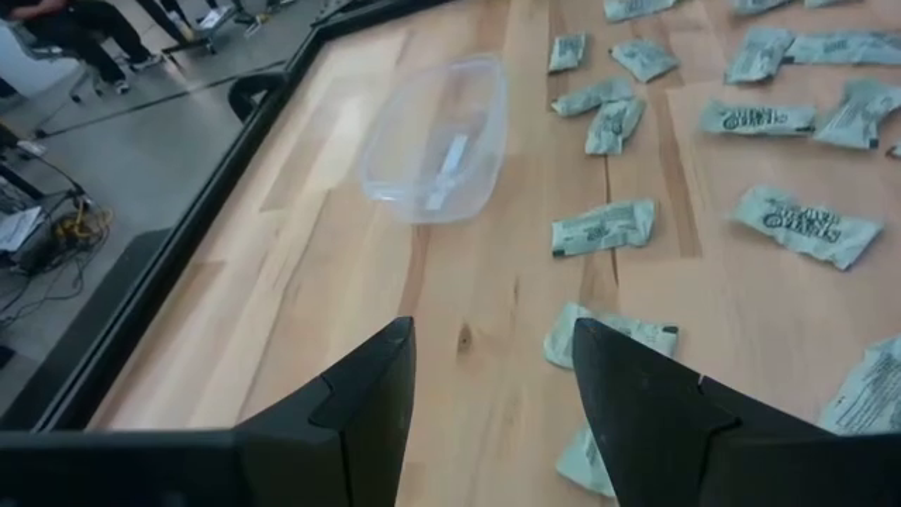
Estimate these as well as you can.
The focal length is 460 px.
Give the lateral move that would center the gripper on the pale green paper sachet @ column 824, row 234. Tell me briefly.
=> From here, 16.9 cm to the right.
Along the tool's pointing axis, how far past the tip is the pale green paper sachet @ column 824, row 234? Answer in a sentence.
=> I'd say 11.4 cm.
